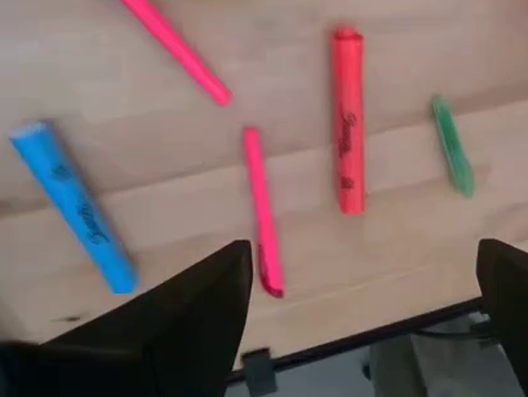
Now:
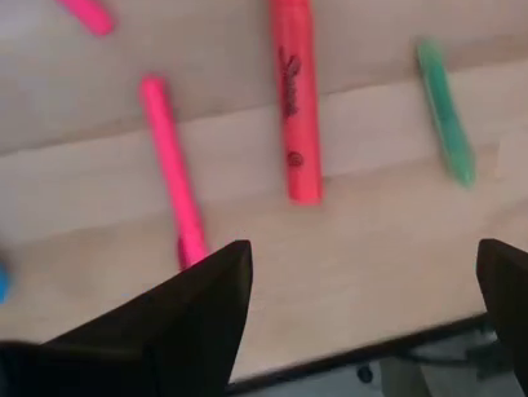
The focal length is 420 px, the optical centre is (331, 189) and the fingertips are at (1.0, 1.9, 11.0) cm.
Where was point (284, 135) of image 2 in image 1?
[339, 165]
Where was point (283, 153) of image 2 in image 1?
[337, 178]
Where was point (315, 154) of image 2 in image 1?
[361, 179]
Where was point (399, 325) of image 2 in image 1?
[414, 308]
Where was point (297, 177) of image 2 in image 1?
[348, 196]
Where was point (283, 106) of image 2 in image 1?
[340, 146]
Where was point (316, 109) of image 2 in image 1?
[363, 147]
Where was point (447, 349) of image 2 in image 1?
[454, 326]
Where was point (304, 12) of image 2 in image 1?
[358, 83]
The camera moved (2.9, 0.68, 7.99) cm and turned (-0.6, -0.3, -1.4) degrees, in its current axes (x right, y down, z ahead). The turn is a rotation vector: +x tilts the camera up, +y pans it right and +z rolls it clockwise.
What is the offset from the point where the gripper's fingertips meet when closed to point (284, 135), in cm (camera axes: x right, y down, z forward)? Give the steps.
Match in image 1: (339, 165)
Lens distortion: small
Corrected for the turn = (339, 165) rotated by (0.6, 0.3, 1.4) degrees = (342, 161)
Disparity in x = 342 - 284 = 58 px
Pixels from centre = 342 - 331 = 11 px
Depth = (focal length · move right - pixels from centre · move ahead) / disparity = (420 · 2.9 - 11 · 7.99) / 58 = (1218 - 87.89) / 58 = 1130.11 / 58 = 19.5 cm
Right of the camera = (x - centre x) · depth / focal length = (284 - 331) · 19.5 / 420 = -2.2 cm
Down from the camera = (y - centre y) · depth / focal length = (135 - 189) · 19.5 / 420 = -2.5 cm
From the fingertips = (right, down, depth) - fingertips = (-2.2, -2.5, 19.5) - (1.0, 1.9, 11.0) = (-3.2, -4.4, 8.5) cm
If I closed now, would that point be between the fingertips? no
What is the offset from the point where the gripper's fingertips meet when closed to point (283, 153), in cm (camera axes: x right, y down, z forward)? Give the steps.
Match in image 1: (337, 178)
Lens distortion: small
Corrected for the turn = (337, 178) rotated by (0.6, 0.3, 1.4) degrees = (340, 174)
Disparity in x = 340 - 283 = 57 px
Pixels from centre = 340 - 331 = 9 px
Depth = (focal length · move right - pixels from centre · move ahead) / disparity = (420 · 2.9 - 9 · 7.99) / 57 = (1218 - 71.91) / 57 = 1146.09 / 57 = 20.1 cm
Right of the camera = (x - centre x) · depth / focal length = (283 - 331) · 20.1 / 420 = -2.3 cm
Down from the camera = (y - centre y) · depth / focal length = (153 - 189) · 20.1 / 420 = -1.7 cm
From the fingertips = (right, down, depth) - fingertips = (-2.3, -1.7, 20.1) - (1.0, 1.9, 11.0) = (-3.3, -3.6, 9.1) cm
If I closed now, would that point be between the fingertips? no
